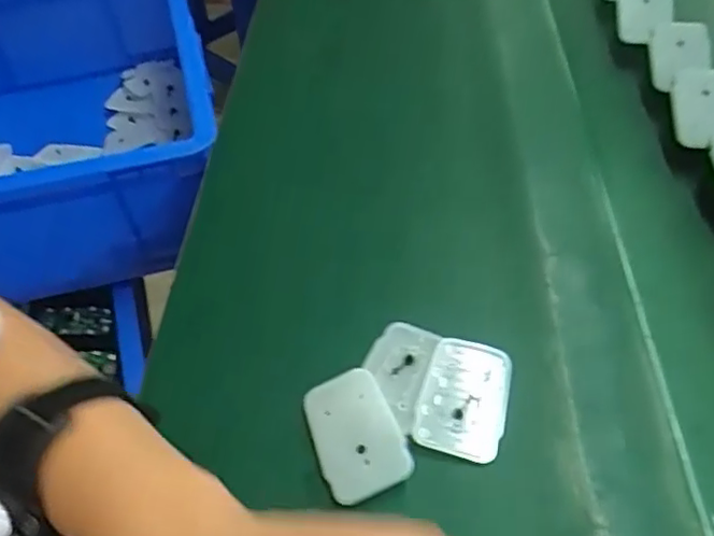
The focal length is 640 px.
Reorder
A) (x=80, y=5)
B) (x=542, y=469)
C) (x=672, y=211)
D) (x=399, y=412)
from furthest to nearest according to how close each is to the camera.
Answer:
(x=80, y=5) > (x=672, y=211) > (x=399, y=412) > (x=542, y=469)

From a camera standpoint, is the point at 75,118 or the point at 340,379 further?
the point at 75,118

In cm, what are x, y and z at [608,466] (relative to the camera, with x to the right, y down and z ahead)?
(12.4, 9.8, 31.8)

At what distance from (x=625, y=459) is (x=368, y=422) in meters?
0.13

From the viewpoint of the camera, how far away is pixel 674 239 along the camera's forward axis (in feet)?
1.48

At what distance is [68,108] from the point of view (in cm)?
74.1

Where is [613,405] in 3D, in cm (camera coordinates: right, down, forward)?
(13.4, 7.2, 33.6)

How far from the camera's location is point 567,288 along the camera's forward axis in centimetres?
39.1

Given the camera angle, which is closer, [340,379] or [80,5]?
[340,379]

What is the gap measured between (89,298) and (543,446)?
45.1 cm

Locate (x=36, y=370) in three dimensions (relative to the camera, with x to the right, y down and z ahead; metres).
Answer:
(-0.148, 0.047, 0.296)

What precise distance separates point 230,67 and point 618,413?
54.34 inches

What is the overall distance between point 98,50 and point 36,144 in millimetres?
133

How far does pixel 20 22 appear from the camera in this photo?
702 millimetres

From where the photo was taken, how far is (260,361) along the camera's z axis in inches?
28.45

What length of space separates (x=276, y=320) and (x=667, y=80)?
1.448 ft

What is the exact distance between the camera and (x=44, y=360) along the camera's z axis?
0.30 meters

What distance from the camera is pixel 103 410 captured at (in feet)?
0.96

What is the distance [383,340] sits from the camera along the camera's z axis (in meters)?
0.38

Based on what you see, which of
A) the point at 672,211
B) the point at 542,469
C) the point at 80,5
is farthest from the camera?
the point at 80,5

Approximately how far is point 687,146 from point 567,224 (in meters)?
0.10

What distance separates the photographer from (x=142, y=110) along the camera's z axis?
0.72m

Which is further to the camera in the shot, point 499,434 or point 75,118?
point 75,118
